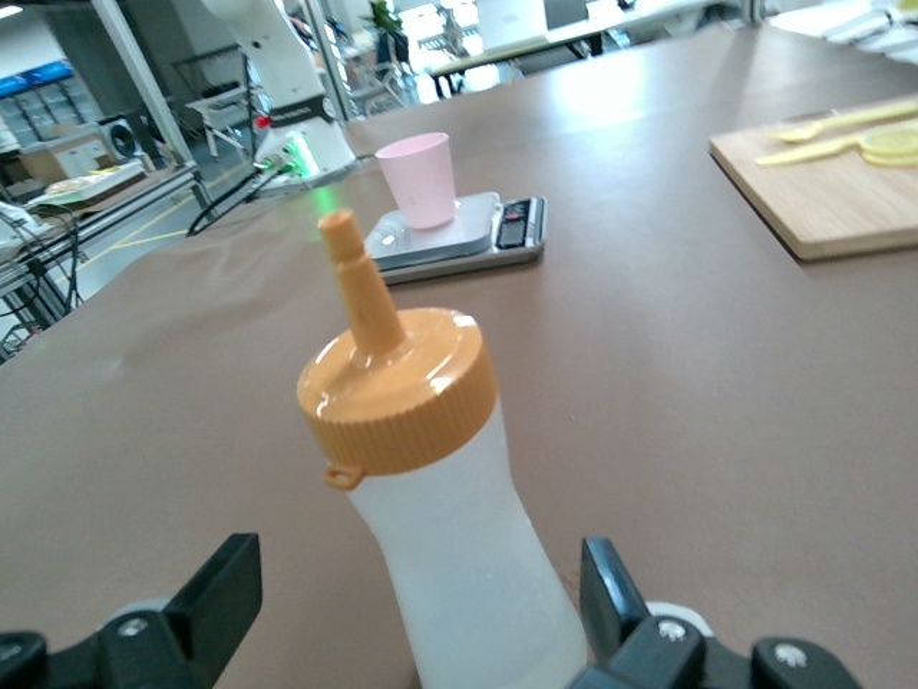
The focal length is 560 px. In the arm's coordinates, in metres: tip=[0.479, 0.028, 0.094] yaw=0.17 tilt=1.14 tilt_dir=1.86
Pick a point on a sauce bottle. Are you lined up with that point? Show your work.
Sauce bottle: pixel (452, 553)
Going straight down, the gripper lands at: (425, 548)
Error right in the picture ≈ 0.010 m
Error up in the picture ≈ -0.007 m
Picture right, in the arm's axes = (cos(yaw), sin(yaw)) = (cos(0.17), sin(0.17)) = (0.986, 0.169)
Picture up, in the arm's axes = (-sin(yaw), cos(yaw)) = (-0.169, 0.986)
Move = error right × picture right + error up × picture up = 0.010 × (0.986, 0.169) + (-0.007) × (-0.169, 0.986) = (0.011, -0.005) m
New position = tip + move = (0.479, 0.028) + (0.011, -0.005) = (0.490, 0.023) m
Length of the move = √(0.011² + (-0.005)²) = 0.012 m
Lined up (within 0.02 m)? 0.012 < 0.02, so yes
